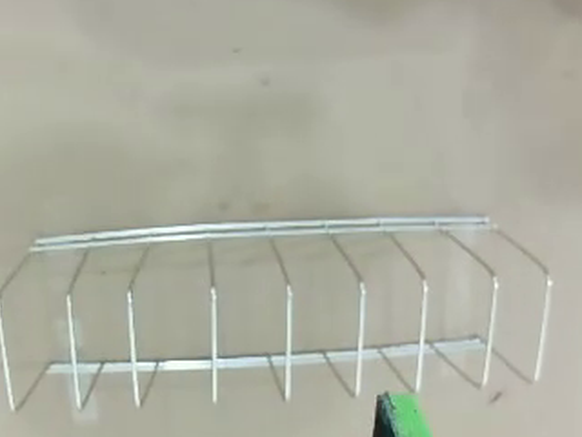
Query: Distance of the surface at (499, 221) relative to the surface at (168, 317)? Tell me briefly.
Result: 23.5 centimeters or so.
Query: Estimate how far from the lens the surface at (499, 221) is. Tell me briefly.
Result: The camera is 44.3 centimeters from the surface at (499, 221).
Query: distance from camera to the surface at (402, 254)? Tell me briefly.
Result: Its depth is about 44.0 centimeters.
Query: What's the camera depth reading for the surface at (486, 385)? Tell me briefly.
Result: 46.4 centimeters, roughly.
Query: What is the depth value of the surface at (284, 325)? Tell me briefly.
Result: Around 44.0 centimeters.
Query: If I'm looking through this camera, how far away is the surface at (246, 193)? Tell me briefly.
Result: Roughly 42.3 centimeters.
